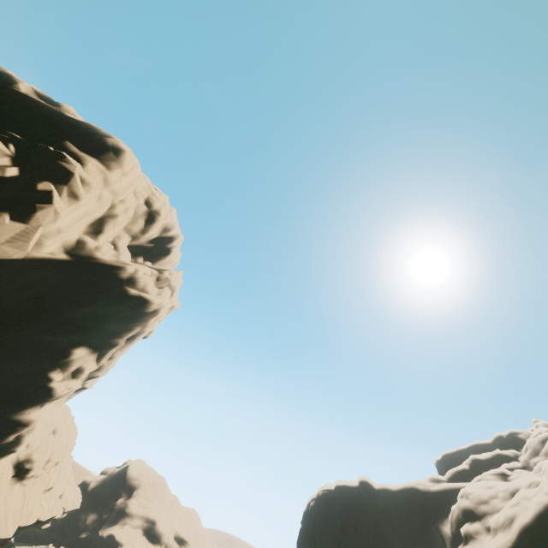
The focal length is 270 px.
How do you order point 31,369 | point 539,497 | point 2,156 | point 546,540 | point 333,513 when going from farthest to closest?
1. point 333,513
2. point 31,369
3. point 539,497
4. point 546,540
5. point 2,156

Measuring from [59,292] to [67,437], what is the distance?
85.1 feet

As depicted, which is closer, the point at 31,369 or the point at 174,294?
the point at 31,369

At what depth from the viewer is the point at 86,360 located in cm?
3038

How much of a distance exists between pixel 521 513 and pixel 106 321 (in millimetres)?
41291

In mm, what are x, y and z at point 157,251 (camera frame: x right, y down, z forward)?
(-14956, -2904, 35062)

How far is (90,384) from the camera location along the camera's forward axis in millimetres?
46875

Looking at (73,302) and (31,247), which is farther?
(73,302)

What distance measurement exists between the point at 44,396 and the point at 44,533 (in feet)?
237

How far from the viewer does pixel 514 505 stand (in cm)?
2397

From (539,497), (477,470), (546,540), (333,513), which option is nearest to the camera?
(546,540)

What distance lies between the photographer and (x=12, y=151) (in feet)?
57.3

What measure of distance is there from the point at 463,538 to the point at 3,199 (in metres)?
46.1

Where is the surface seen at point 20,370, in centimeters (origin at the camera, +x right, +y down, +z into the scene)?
(-2401, 914, 2600)

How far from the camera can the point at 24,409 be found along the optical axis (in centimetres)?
2722

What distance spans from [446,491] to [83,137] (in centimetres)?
5413

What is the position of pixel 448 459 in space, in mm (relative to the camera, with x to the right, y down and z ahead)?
(31598, 33617, 49688)

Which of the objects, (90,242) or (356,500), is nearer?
(90,242)

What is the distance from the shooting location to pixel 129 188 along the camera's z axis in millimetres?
27172

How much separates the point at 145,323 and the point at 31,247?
586 inches

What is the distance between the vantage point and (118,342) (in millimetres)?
32562

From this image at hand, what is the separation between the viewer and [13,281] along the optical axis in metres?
21.9

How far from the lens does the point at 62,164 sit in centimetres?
1991
